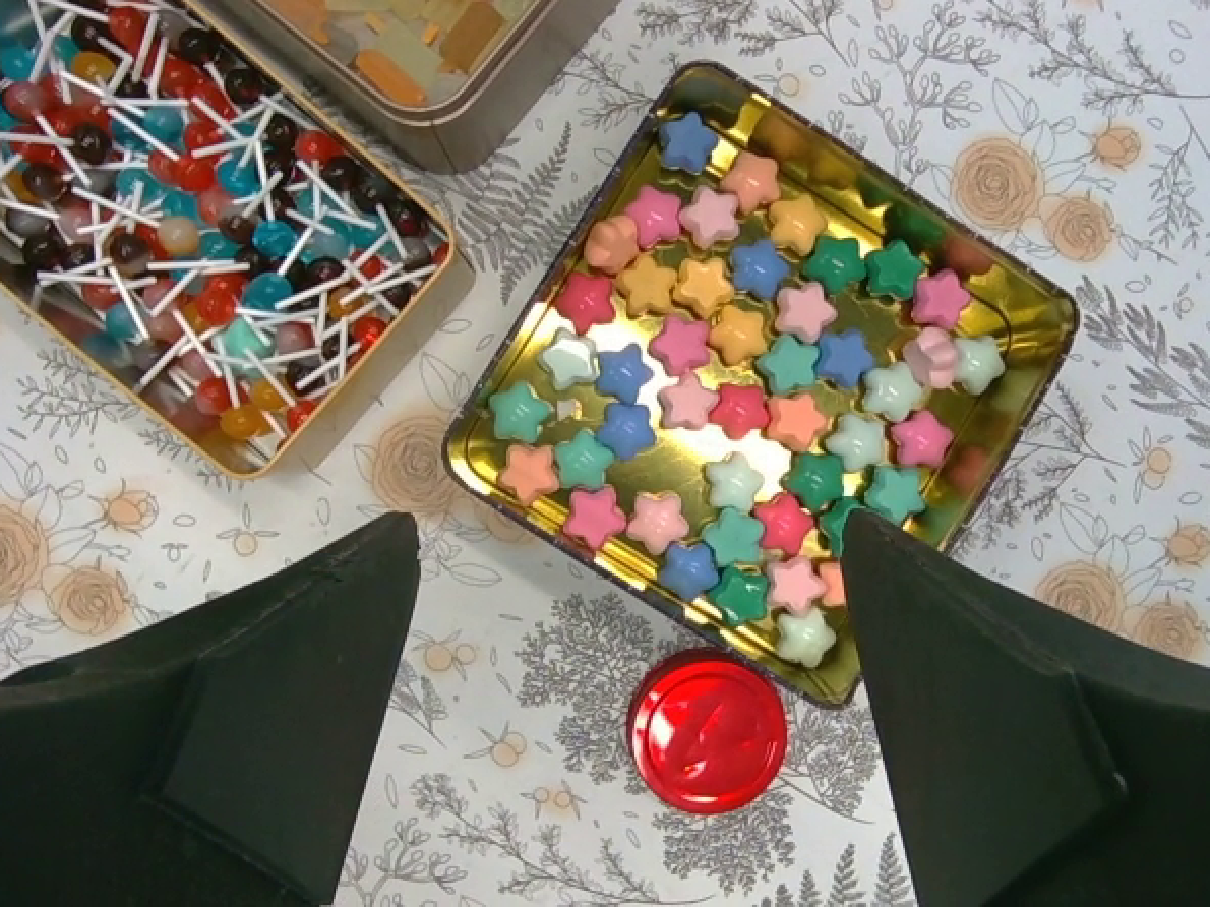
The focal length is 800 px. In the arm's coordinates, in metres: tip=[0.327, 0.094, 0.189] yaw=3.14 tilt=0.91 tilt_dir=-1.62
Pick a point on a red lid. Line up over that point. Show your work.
Red lid: at (706, 731)
Going straight down, the gripper lands at: (611, 493)
Gap right in the image ≈ 0.037 m
Gap up in the image ≈ -0.094 m
Image right, in the arm's axes = (cos(yaw), sin(yaw)) = (cos(3.14), sin(3.14)) = (-1.000, 0.002)
Image up, in the arm's axes = (-sin(yaw), cos(yaw)) = (-0.002, -1.000)
Move = gap right × image right + gap up × image up = 0.037 × (-1.000, 0.002) + (-0.094) × (-0.002, -1.000) = (-0.037, 0.094) m
Target = tip + move = (0.327, 0.094) + (-0.037, 0.094) = (0.290, 0.188) m
Length of the move = √((-0.037)² + 0.094²) = 0.101 m
Lined up before the move (within 0.02 m)? 0.101 ≥ 0.02, so no
